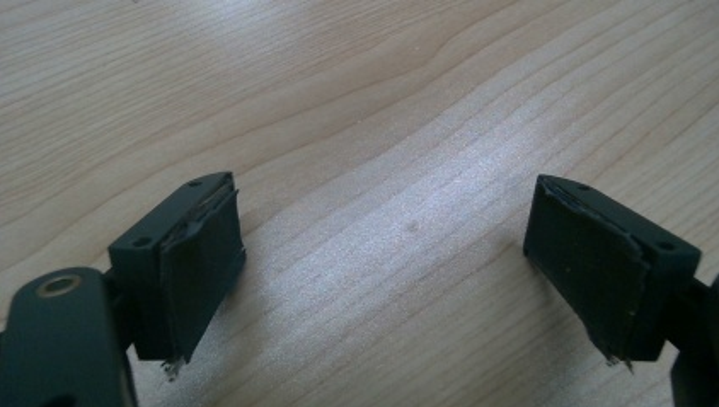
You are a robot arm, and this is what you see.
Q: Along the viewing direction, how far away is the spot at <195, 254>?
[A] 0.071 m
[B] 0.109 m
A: [A] 0.071 m
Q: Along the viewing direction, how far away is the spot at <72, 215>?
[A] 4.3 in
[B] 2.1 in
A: [A] 4.3 in
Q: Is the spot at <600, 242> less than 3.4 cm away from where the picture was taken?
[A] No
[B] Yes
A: [A] No
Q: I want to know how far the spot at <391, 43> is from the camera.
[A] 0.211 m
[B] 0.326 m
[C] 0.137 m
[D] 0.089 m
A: [C] 0.137 m
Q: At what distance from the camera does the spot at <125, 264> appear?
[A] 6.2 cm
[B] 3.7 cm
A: [A] 6.2 cm
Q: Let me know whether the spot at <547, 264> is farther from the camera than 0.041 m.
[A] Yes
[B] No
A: [A] Yes
